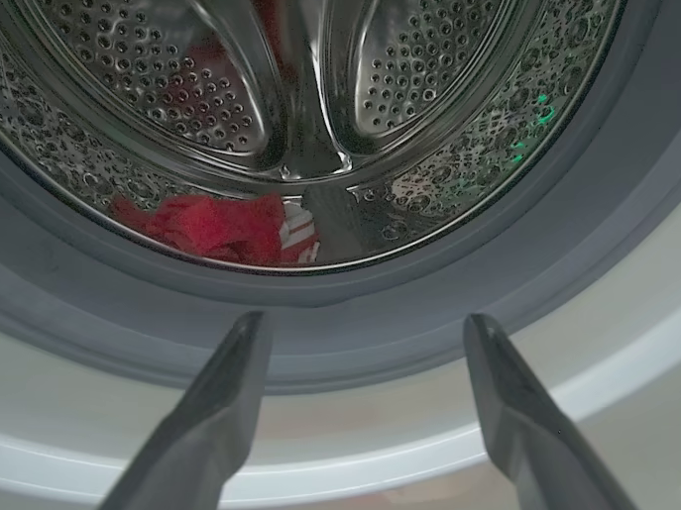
**Question:** What margin of depth does the steel drum at <138, 50> have over point <453, 253> (inches)? Use a full sentence.
**Answer:** Behind point <453, 253>, at a greater camera distance, sits the steel drum at <138, 50>, by 8.3 inches.

**Question:** Check: point <125, 325> nearer than 10 inches to camera?
**Answer:** yes

**Question:** Kindly provide the distance between the steel drum at <138, 50> and point <630, 331>. Give it in inches. Use a full sentence.
**Answer:** Between the steel drum at <138, 50> and point <630, 331>, the distance is 18.1 inches.

**Question:** depth from camera for point <586, 361>
Give it in inches. Use a full sentence.
**Answer:** Point <586, 361> has a depth from the camera of 9.7 inches.

**Question:** Between point <551, 302> and point <170, 446>, which is nearer the lens? Use a full sentence.
**Answer:** Looking at point <170, 446> and point <551, 302>, the camera sits closer to point <170, 446>.

**Question:** How far does point <644, 26> lie from the point of view of this shot (inches)? Use a full sentence.
**Answer:** Point <644, 26> appears at a camera distance of 6.6 inches.

